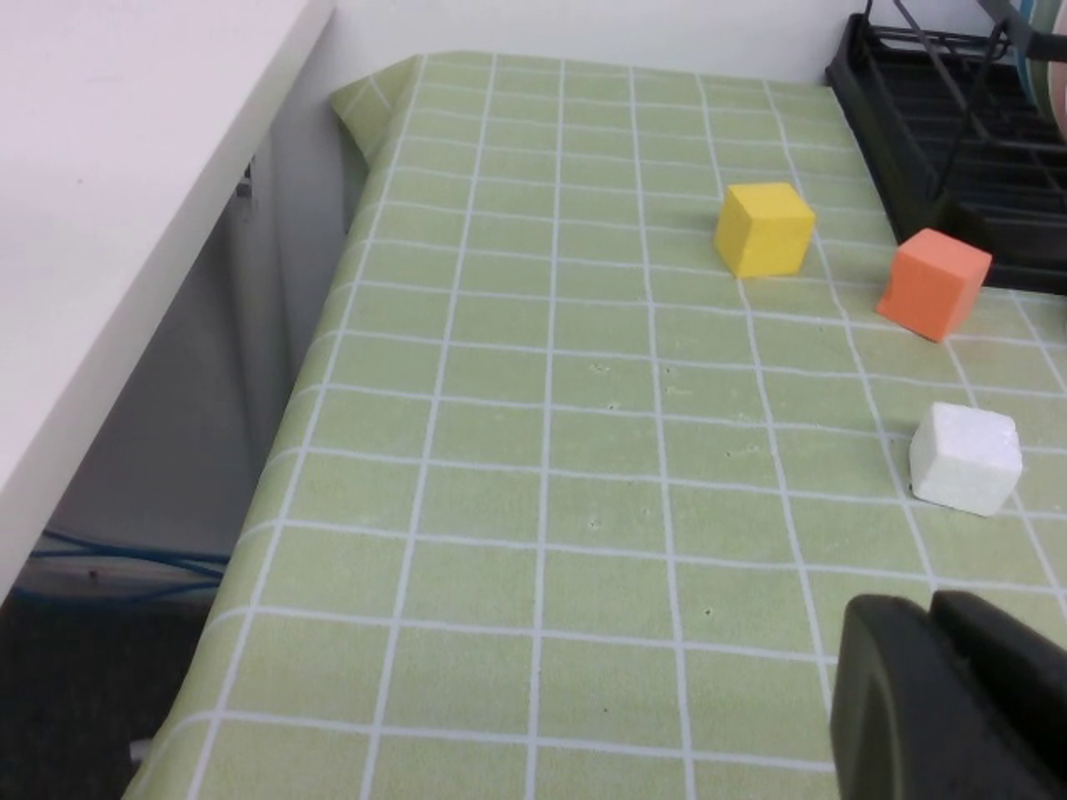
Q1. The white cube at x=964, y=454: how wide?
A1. 1.8 inches

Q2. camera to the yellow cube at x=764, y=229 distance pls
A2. 20.7 inches

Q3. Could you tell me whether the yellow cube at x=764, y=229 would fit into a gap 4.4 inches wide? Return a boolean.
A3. true

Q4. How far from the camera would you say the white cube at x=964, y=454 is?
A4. 15.7 inches

